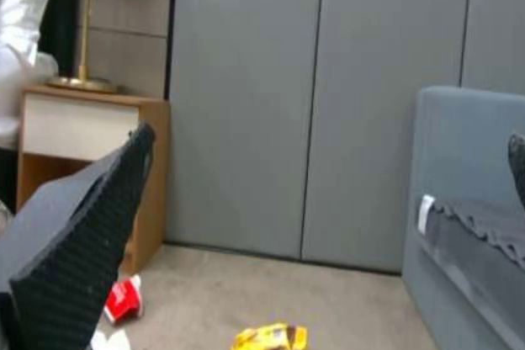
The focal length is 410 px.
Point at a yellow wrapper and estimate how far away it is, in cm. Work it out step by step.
Pixel: (272, 342)
Opposite edges: (234, 339), (308, 343)
Size in pixels = sqrt((308 - 234)^2 + (343 - 339)^2) = 74 px
Real size ≈ 17.8 cm
Distance from the camera = focal length * real size / size in pixels = 410 * 17.8 / 74 = 98.6 cm
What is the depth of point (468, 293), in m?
0.896
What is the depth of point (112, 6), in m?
1.531
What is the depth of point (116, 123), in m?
1.267
